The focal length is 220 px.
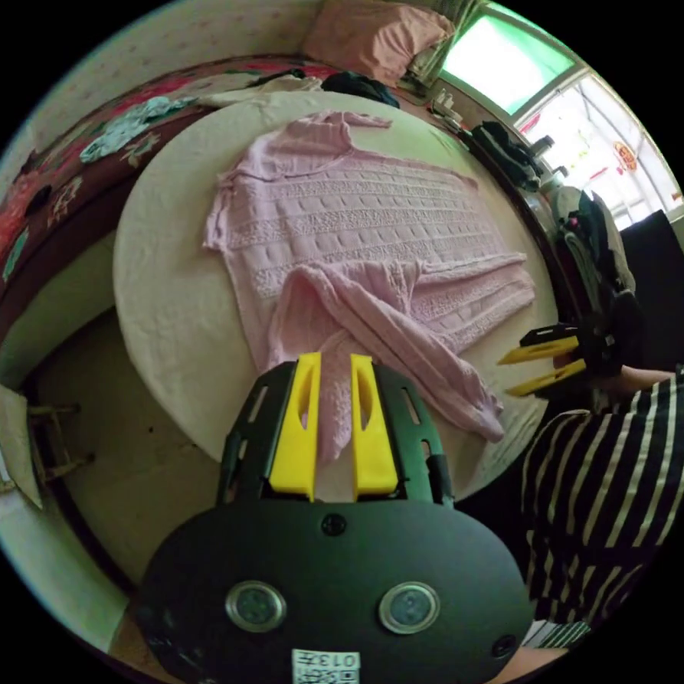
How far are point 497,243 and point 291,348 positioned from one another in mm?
508

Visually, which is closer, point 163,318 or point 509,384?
point 163,318

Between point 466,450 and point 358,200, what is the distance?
1.332ft

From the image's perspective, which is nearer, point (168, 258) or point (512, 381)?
point (168, 258)

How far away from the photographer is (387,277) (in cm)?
23.8

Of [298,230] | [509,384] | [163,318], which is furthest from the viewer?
[509,384]

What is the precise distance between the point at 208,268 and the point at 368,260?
0.616 ft

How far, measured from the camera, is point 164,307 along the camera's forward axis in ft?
0.594

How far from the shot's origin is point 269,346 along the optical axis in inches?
7.89

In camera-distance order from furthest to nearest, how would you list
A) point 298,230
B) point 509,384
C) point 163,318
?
point 509,384 > point 298,230 > point 163,318

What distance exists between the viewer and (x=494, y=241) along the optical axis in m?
0.392

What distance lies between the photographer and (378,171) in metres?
0.326

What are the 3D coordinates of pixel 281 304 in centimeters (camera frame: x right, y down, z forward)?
(-6.0, -3.8, 20.9)

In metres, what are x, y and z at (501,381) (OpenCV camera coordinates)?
(0.281, 0.064, 0.314)

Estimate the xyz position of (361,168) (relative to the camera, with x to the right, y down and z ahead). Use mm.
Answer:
(36, -308, 314)

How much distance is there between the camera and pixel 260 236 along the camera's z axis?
0.222m

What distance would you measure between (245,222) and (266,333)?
0.466 ft

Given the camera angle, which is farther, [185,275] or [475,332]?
[475,332]

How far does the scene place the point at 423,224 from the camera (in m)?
0.318

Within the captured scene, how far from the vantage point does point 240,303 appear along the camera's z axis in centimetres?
20.7

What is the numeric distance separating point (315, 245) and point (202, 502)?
3.791 ft

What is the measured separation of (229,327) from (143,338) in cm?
10.0

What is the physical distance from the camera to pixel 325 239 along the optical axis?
0.248 metres
